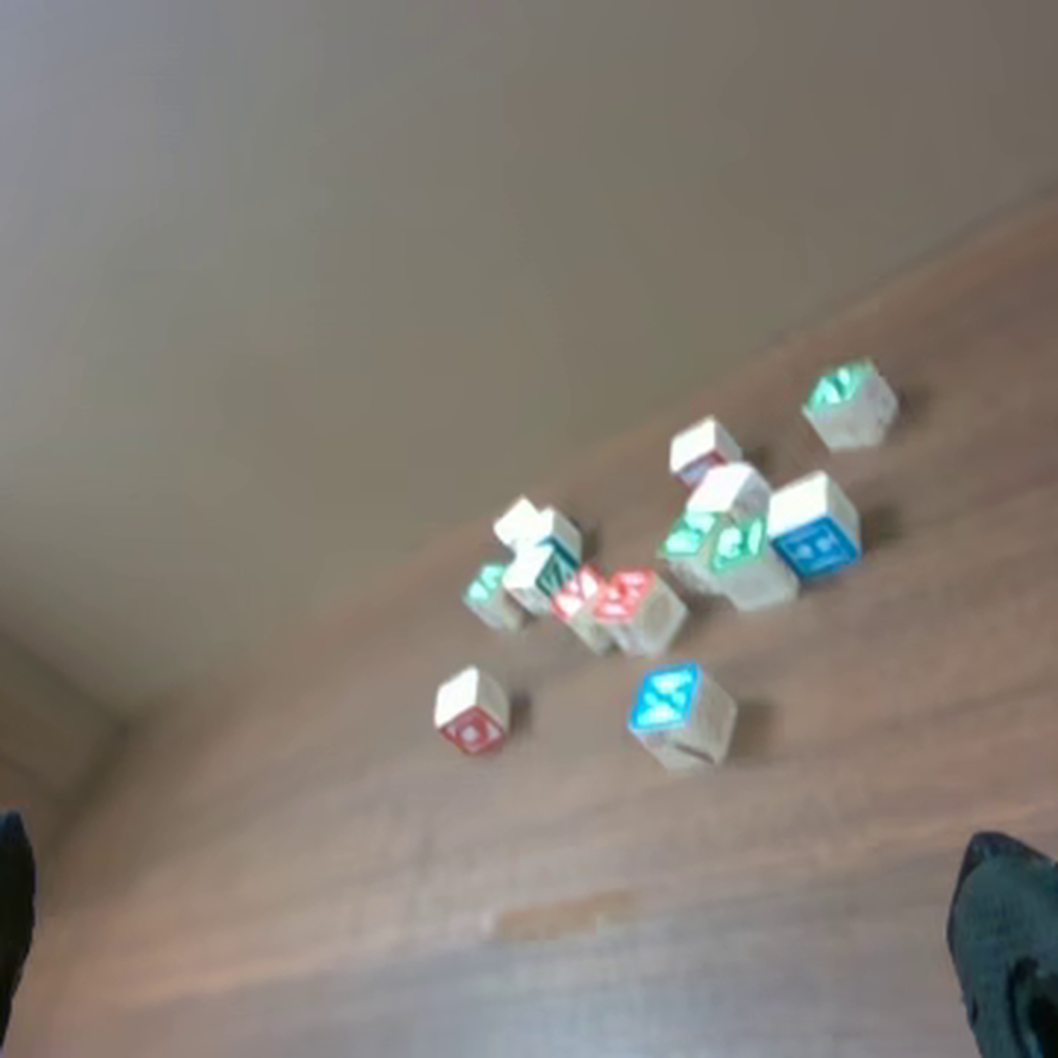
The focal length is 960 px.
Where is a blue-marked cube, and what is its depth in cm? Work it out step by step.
Pixel: (812, 512)
Opposite edges: (792, 483), (835, 569)
Apparent size = √((835 - 792)² + (569 - 483)²) = 96 px
Actual size ≈ 4.3 cm
Depth = focal length × actual size / apparent size = 960 × 4.3 / 96 = 43.0 cm
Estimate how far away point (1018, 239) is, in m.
0.503
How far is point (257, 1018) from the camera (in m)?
0.502
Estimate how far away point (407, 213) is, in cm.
62.0
